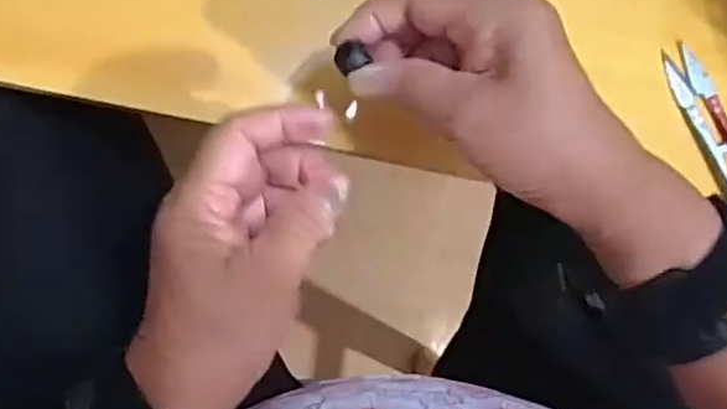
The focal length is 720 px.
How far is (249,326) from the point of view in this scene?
279 millimetres

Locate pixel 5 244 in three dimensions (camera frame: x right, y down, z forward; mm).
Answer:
(-203, 23, 391)

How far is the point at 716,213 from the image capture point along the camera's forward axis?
0.975 ft

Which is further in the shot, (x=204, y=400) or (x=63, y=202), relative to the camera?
(x=63, y=202)

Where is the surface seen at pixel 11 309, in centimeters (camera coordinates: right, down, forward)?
(-19.7, 5.8, 38.7)

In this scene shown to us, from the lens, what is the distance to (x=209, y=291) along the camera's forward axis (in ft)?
0.909

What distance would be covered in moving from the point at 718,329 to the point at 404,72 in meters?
0.159

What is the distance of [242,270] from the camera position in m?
0.283

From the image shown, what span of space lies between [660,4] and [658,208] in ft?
0.619

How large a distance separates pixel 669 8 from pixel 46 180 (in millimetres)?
372

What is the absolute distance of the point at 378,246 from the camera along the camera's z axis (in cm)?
89.8

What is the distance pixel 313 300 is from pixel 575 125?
635mm

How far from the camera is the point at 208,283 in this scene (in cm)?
27.8

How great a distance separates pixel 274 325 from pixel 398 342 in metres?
0.586

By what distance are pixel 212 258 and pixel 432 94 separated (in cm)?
11.3

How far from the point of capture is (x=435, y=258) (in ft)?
2.905

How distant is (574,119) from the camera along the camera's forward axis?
0.958ft

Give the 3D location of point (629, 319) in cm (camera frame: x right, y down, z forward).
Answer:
(11.2, 4.9, 31.6)

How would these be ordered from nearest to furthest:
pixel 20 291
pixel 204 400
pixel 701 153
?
pixel 204 400, pixel 20 291, pixel 701 153

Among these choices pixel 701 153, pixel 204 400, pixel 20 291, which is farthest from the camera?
pixel 701 153

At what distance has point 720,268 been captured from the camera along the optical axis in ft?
0.935

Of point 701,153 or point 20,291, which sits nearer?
point 20,291

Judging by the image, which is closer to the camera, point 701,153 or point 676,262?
point 676,262
